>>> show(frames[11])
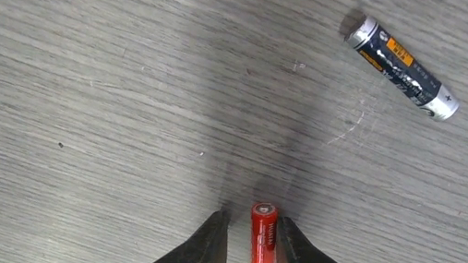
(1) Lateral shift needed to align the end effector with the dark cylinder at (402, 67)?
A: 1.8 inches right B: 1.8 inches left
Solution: A: 1.8 inches right
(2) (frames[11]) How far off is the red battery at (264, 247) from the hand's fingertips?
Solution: 0.5 inches
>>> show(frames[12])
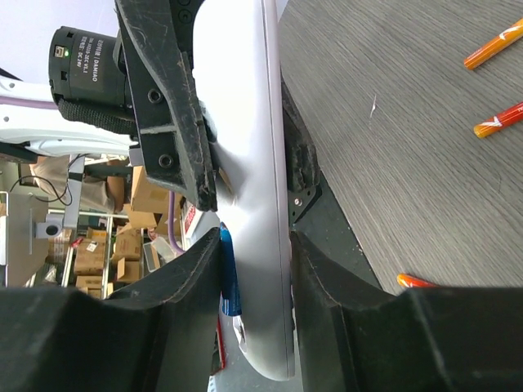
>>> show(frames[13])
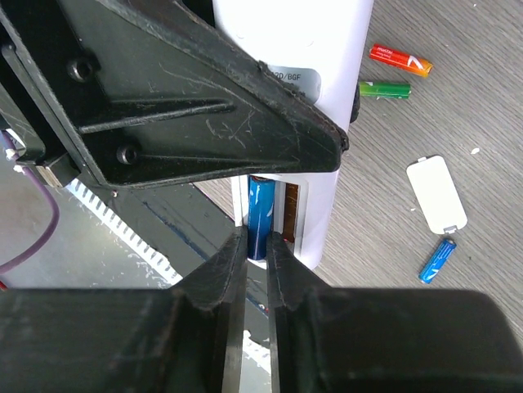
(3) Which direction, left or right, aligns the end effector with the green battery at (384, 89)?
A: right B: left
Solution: A: right
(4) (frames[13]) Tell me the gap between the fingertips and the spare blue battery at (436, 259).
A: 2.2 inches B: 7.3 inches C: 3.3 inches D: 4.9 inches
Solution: B: 7.3 inches
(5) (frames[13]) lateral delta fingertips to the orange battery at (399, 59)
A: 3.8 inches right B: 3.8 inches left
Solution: A: 3.8 inches right
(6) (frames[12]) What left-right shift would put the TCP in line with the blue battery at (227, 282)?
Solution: 0.4 inches left
